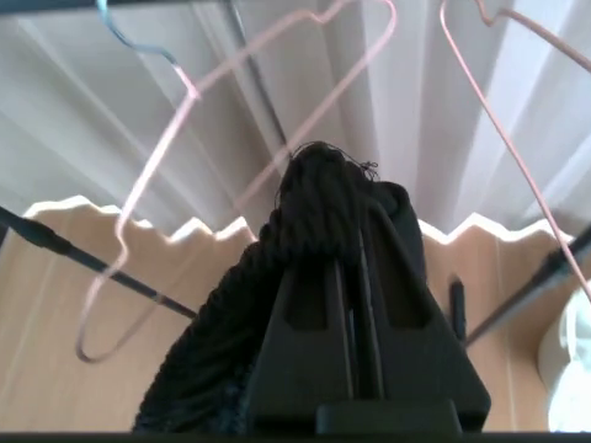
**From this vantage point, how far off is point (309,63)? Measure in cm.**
approximately 72.4 cm

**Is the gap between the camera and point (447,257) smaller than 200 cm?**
yes

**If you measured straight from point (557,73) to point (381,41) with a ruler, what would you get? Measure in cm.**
approximately 33.0 cm

